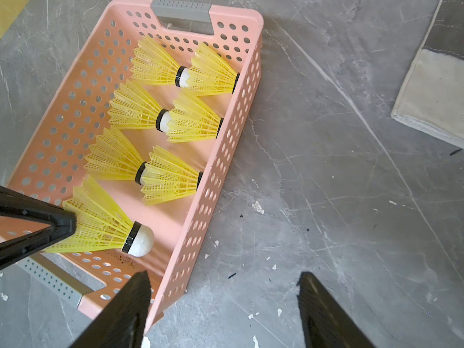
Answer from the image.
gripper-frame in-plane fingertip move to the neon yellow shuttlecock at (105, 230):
87 mm to the left, 42 mm down.
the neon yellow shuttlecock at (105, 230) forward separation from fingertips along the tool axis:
72 mm.
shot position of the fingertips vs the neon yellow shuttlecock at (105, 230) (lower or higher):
Lower.
